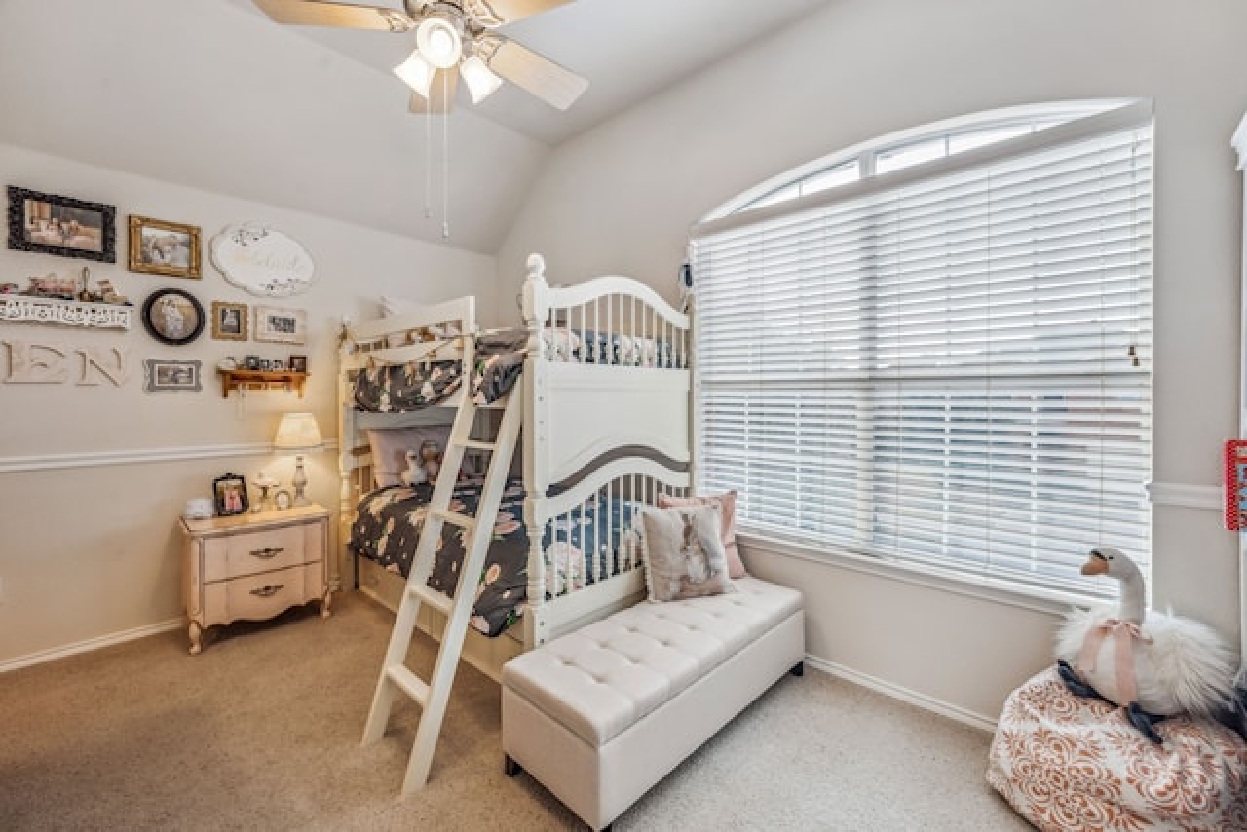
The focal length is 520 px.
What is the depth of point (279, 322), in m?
3.309
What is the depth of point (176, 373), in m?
2.934
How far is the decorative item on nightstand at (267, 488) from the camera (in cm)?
318.2
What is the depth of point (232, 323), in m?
3.121
